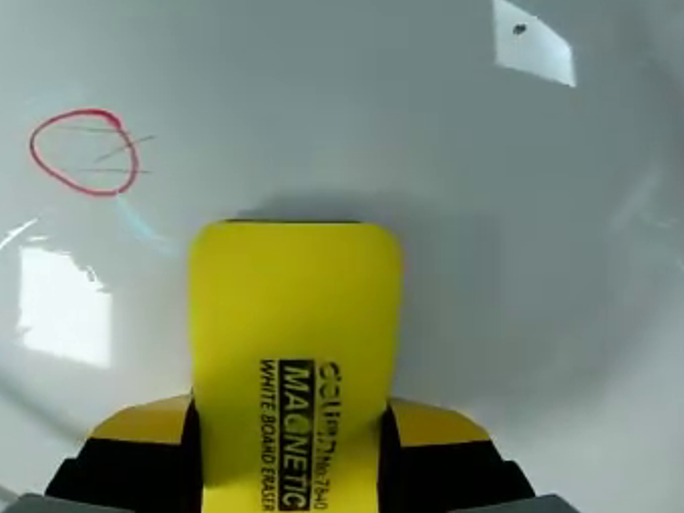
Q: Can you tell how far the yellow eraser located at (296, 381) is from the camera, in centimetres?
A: 8.7 centimetres.
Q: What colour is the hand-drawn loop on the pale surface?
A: The hand-drawn loop is red.
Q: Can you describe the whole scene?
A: A gripper with black and yellow-orange fingers holds a yellow block printed with the words "MAGNETIC WHITE BOARD ERASER". Behind it is a shiny, pale grey surface with bright reflections, and a red loop with some thin dark lines is drawn on its left side.
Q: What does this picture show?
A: It shows a gripper holding a yellow magnetic whiteboard eraser over a glossy, pale surface with a few pen marks on it.
